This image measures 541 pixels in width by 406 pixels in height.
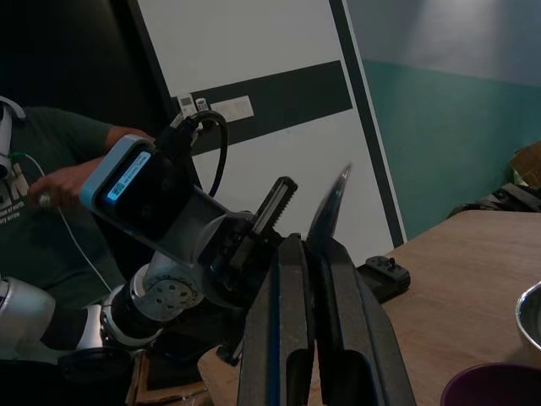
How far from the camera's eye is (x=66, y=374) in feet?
1.094

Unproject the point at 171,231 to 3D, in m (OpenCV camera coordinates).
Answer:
(-0.061, 0.020, 0.210)

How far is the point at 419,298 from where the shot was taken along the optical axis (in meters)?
0.498

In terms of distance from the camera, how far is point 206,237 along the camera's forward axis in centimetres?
20.7

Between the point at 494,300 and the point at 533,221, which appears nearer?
the point at 494,300

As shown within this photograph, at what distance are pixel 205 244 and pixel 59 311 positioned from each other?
0.235m

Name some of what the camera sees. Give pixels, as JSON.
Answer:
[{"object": "person", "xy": [60, 168]}]

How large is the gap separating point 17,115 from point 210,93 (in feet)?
1.990

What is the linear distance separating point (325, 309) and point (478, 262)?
0.568 metres

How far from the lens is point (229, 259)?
18.9 cm

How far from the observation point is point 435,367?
35.7 cm

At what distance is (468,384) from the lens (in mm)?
250

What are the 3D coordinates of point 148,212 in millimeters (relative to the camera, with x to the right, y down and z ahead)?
(-70, 8, 198)

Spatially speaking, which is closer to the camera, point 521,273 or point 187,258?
point 187,258

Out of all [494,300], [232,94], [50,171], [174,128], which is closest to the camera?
[174,128]

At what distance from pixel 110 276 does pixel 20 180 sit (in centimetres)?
31.5

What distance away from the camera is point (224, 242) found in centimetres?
19.8

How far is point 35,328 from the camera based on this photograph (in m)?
0.320
